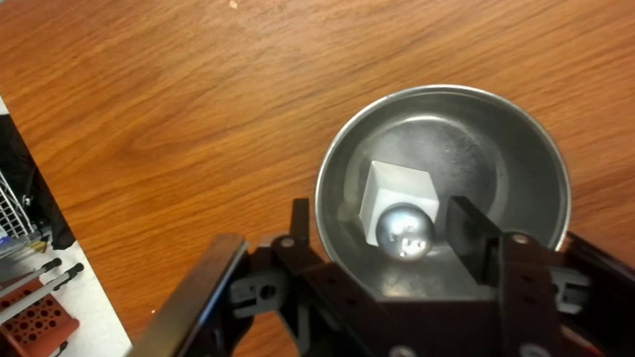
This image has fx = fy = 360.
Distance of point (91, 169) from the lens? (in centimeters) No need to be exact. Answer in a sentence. In camera coordinates, point (91, 169) has a depth of 26 cm.
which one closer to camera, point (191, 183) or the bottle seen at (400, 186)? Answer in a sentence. Looking at point (191, 183) and the bottle seen at (400, 186), the camera sits closer to the bottle seen at (400, 186).
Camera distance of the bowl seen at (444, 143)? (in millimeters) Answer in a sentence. The depth of the bowl seen at (444, 143) is 213 mm.
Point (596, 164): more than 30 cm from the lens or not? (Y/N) N
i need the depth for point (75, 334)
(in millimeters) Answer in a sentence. The estimated depth of point (75, 334) from the camera is 1267 mm.
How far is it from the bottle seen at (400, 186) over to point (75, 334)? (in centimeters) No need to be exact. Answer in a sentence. The actual distance between the bottle seen at (400, 186) and point (75, 334) is close to 150 cm.
